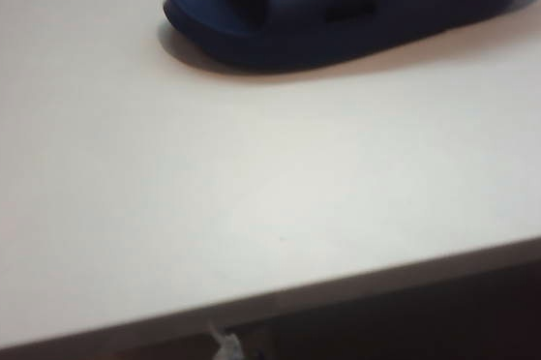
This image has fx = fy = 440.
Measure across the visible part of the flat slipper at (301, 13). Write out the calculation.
True size ≈ 26.0 cm
Endpoints: (165, 13), (502, 13)
Size in pixels = 502 - 165 = 337 px
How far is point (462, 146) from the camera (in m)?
0.24
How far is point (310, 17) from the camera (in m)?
0.28
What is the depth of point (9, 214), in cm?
20.7
